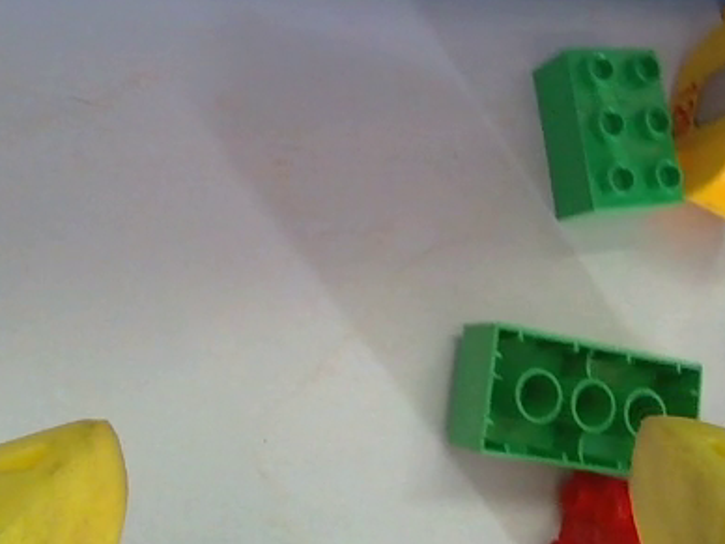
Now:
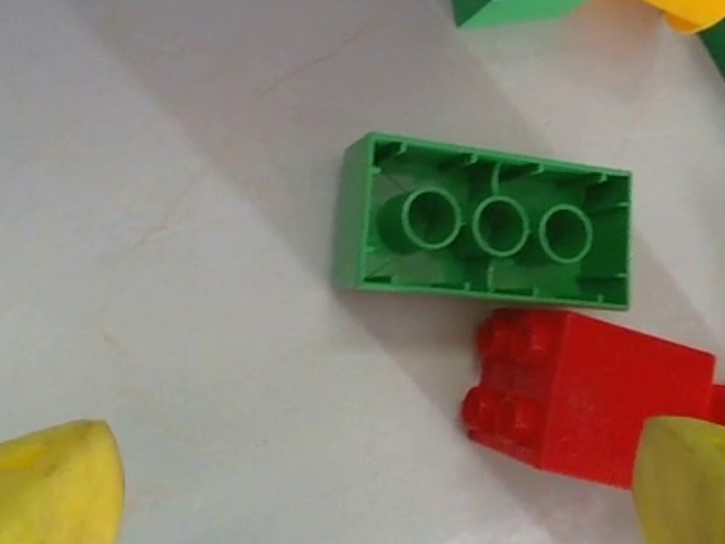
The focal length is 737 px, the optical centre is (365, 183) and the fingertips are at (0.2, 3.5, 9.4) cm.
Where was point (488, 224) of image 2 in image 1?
[583, 403]
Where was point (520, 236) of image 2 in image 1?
[608, 415]
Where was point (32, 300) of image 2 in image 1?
[206, 436]
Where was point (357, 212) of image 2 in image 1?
[480, 387]
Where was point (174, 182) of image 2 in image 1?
[325, 343]
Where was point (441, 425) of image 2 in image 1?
out of view
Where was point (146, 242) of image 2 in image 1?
[299, 392]
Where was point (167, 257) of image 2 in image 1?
[314, 407]
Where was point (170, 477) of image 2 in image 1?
out of view
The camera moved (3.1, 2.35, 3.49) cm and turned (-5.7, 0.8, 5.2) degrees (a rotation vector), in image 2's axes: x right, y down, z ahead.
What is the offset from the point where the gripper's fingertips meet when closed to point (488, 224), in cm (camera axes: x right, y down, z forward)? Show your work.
Same point in image 1: (583, 403)
Lens distortion: small
With the camera's turn undone = (583, 403) rotated by (5.7, -0.8, -5.2) degrees = (582, 305)
Disparity in x = 582 - 488 = 94 px
Pixels from centre = 582 - 365 = 217 px
Depth = (focal length × move right - pixels from centre × move ahead) / disparity = (737 × 3.1 - 217 × 3.49) / 94 = (2284.7 - 757.33) / 94 = 1527.37 / 94 = 16.2 cm
Right of the camera = (x - centre x) × depth / focal length = (488 - 365) × 16.2 / 737 = 2.7 cm
Down from the camera = (y - centre y) × depth / focal length = (224 - 183) × 16.2 / 737 = 0.9 cm
Offset = (right, down, depth) - fingertips = (2.7, 0.9, 16.2) - (0.2, 3.5, 9.4) = (2.5, -2.6, 6.8) cm
Between the fingers? no
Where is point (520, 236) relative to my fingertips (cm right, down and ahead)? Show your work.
Same point in image 1: (608, 415)
Lens distortion: small
With the camera's turn undone = (608, 415) rotated by (5.7, -0.8, -5.2) degrees = (607, 314)
Disparity in x = 607 - 520 = 87 px
Pixels from centre = 607 - 365 = 242 px
Depth = (focal length × move right - pixels from centre × move ahead) / disparity = (737 × 3.1 - 242 × 3.49) / 87 = (2284.7 - 844.58) / 87 = 1440.12 / 87 = 16.6 cm
Right of the camera = (x - centre x) × depth / focal length = (520 - 365) × 16.6 / 737 = 3.5 cm
Down from the camera = (y - centre y) × depth / focal length = (236 - 183) × 16.6 / 737 = 1.2 cm
Offset = (right, down, depth) - fingertips = (3.5, 1.2, 16.6) - (0.2, 3.5, 9.4) = (3.3, -2.3, 7.2) cm
Between the fingers? no
